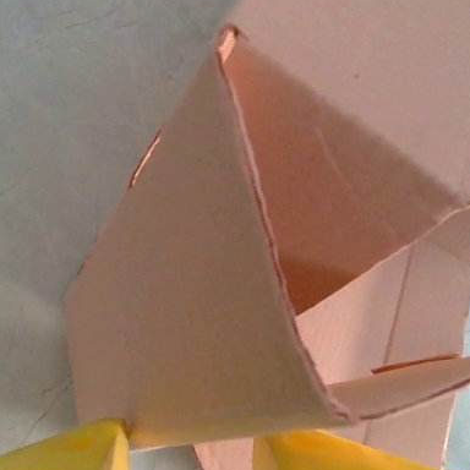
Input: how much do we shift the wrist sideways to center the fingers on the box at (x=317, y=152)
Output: 0.6 inches to the right.
